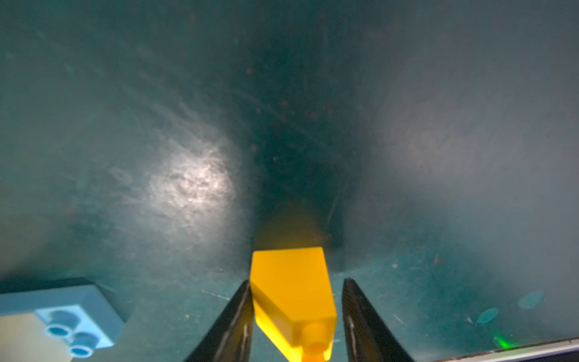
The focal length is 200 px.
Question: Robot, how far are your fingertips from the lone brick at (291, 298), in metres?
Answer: 0.021 metres from the fingertips.

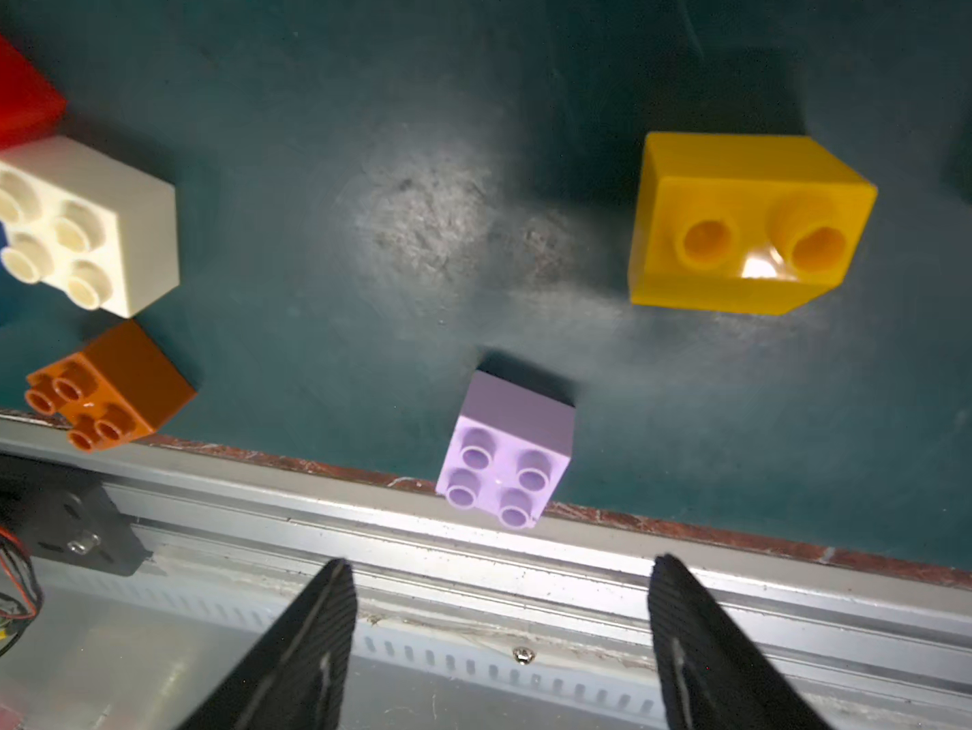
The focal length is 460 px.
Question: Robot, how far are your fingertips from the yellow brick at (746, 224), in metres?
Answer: 0.081 metres from the fingertips.

